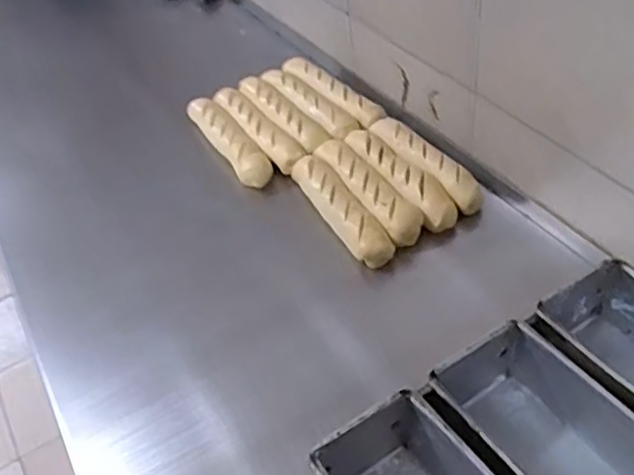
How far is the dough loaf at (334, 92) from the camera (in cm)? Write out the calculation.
Opposite edges: (290, 58), (378, 120)
Physical size ≈ 17.4 cm
Apparent size = √((378 − 290)² + (120 − 58)²) = 108 px
Focal length ≈ 670 px
Depth = focal length × physical size / apparent size = 670 × 17.4 / 108 = 107.9 cm
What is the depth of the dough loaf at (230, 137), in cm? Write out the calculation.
Opposite edges: (196, 98), (266, 184)
Physical size ≈ 17.1 cm
Apparent size = √((266 − 196)² + (184 − 98)²) = 111 px
Depth = focal length × physical size / apparent size = 670 × 17.1 / 111 = 103.2 cm
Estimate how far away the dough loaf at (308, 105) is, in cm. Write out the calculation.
Opposite edges: (272, 69), (349, 133)
Physical size ≈ 16.1 cm
Apparent size = √((349 − 272)² + (133 − 69)²) = 100 px
Depth = focal length × physical size / apparent size = 670 × 16.1 / 100 = 107.9 cm
